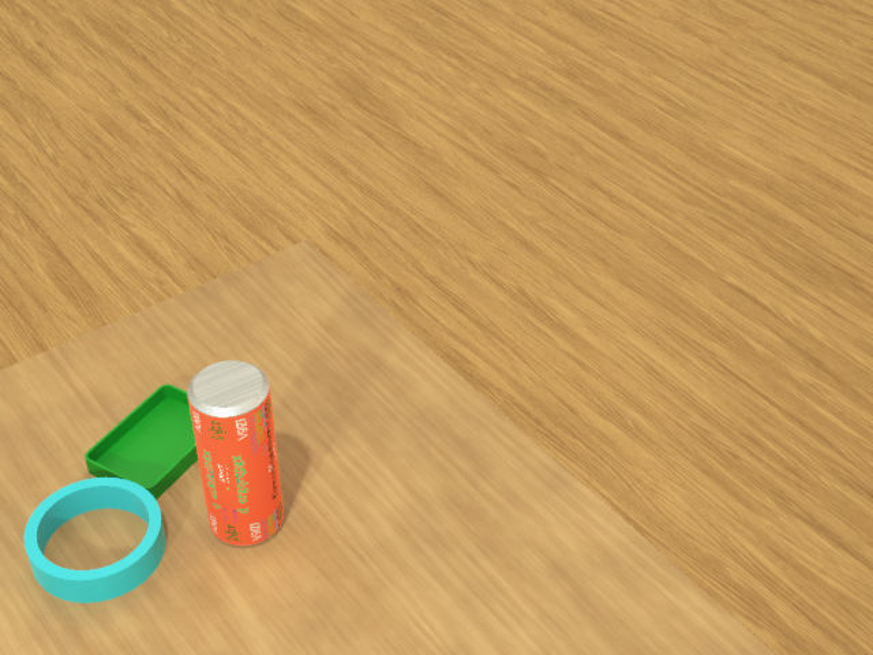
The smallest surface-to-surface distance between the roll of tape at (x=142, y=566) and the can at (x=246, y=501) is 3.1 cm.
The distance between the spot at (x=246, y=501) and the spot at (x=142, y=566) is 8.3 cm.
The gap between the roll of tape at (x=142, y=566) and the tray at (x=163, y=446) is 0.5 cm.
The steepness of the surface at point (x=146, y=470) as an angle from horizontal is 0°.
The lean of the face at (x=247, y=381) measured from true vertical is 90°.
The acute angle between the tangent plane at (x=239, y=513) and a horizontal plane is 90°.
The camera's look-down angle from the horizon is 40°.
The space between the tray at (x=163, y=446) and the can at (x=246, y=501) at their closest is 4.2 cm.
